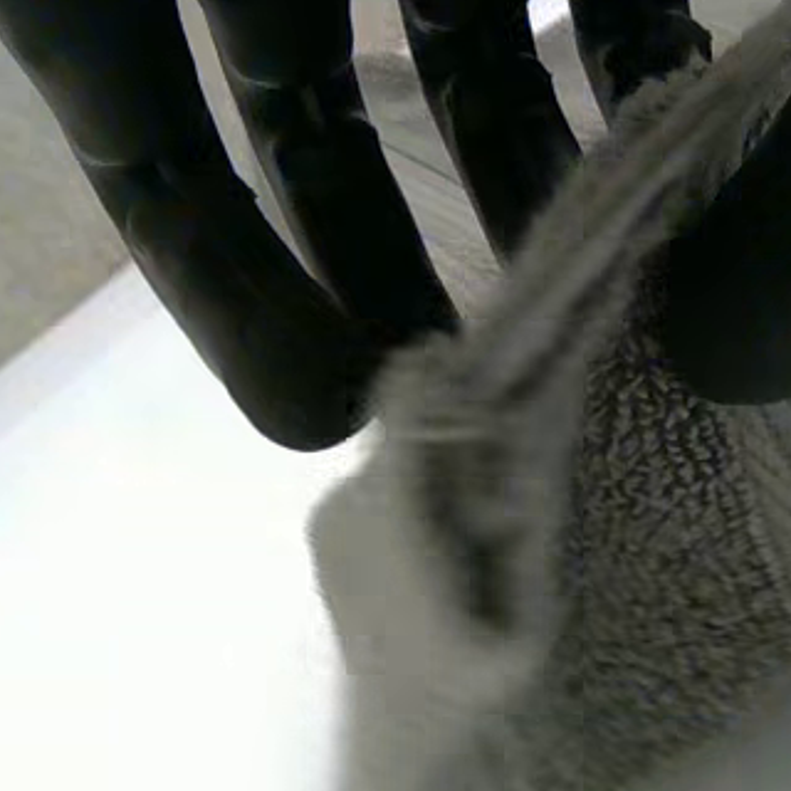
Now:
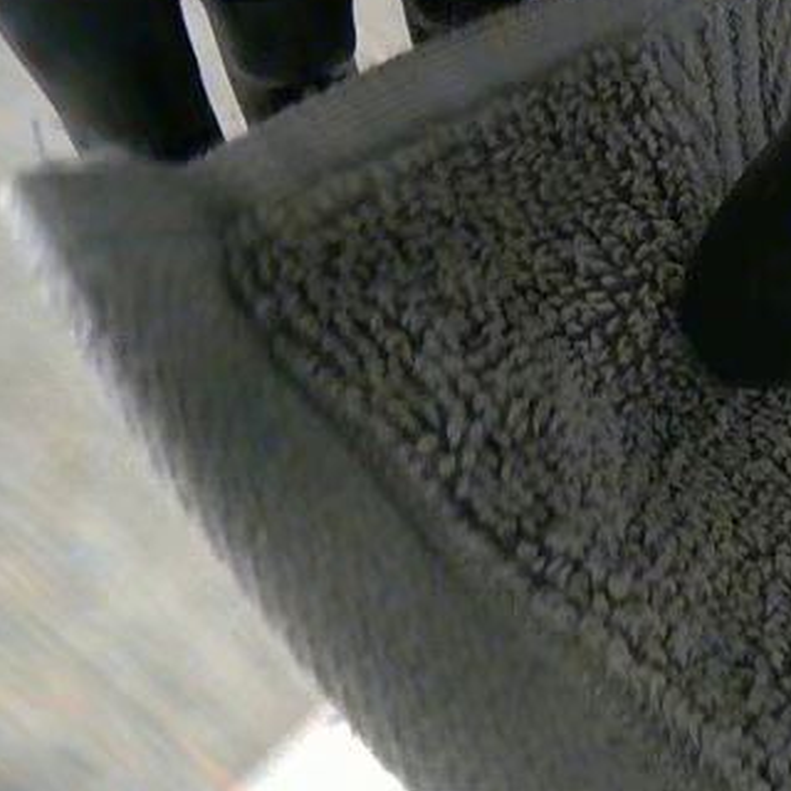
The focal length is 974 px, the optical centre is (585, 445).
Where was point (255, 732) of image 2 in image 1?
out of view
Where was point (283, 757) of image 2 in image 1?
out of view
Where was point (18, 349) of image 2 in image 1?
out of view
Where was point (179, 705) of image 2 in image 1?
out of view
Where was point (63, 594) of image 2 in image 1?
out of view
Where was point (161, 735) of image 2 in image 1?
out of view
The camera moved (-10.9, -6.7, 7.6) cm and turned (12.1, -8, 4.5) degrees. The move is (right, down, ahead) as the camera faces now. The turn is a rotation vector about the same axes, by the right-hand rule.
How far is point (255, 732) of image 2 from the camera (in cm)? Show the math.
Same point in image 1: out of view, so can't triangulate
Depth ~ 58.4 cm
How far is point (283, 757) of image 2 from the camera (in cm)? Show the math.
Same point in image 1: out of view, so can't triangulate
Depth ~ 57.8 cm
